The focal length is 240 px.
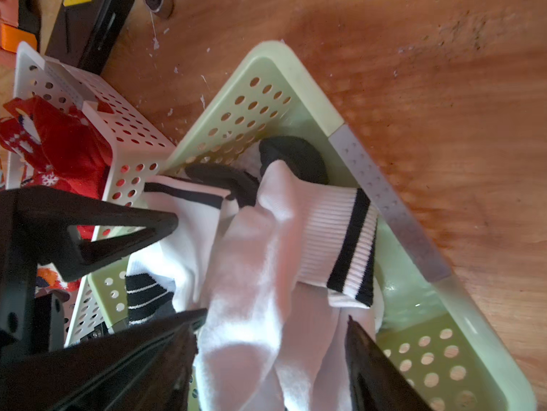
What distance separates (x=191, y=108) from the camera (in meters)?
0.270

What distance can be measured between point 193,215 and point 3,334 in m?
0.097

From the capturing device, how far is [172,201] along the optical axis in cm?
17.3

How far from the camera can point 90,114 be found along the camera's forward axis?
0.710ft

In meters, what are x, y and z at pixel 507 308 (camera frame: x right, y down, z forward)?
(0.159, 0.065, 0.169)

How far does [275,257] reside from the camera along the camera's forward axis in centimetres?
13.6

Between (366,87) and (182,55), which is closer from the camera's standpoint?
(366,87)

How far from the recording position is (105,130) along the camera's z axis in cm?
20.8

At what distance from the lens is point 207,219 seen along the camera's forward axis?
16.1cm

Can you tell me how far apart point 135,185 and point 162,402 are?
8.62 inches

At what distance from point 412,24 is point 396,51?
18 mm

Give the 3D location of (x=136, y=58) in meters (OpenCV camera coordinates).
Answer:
(-0.174, -0.173, 0.300)

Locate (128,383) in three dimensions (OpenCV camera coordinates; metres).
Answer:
(-0.058, 0.066, 0.099)

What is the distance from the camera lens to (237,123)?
181 millimetres

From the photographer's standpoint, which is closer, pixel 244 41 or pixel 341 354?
pixel 341 354

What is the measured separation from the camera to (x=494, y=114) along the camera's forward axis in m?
0.157

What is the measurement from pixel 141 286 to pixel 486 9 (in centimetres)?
33.1

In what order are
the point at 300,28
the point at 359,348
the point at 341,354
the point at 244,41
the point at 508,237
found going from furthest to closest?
the point at 244,41 > the point at 300,28 > the point at 508,237 > the point at 341,354 > the point at 359,348

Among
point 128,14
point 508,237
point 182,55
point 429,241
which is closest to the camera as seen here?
point 429,241

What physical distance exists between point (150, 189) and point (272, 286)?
117 millimetres

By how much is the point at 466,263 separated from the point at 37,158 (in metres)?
0.461

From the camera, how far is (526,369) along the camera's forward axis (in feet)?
0.554
